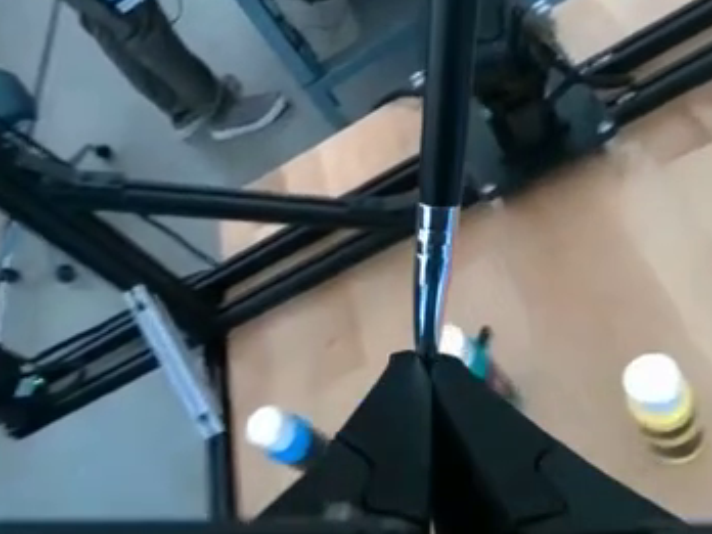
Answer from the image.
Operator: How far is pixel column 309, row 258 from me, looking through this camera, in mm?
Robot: Close to 647 millimeters.
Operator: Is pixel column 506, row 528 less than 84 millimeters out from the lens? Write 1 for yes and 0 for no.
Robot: 1
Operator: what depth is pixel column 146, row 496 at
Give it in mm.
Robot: 1740 millimeters or so.
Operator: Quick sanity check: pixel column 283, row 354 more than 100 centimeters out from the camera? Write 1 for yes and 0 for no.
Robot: 0
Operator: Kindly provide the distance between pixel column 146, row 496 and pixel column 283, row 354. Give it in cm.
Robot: The distance is about 132.5 centimeters.
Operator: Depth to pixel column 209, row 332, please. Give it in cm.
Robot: The camera is 66.2 centimeters from pixel column 209, row 332.
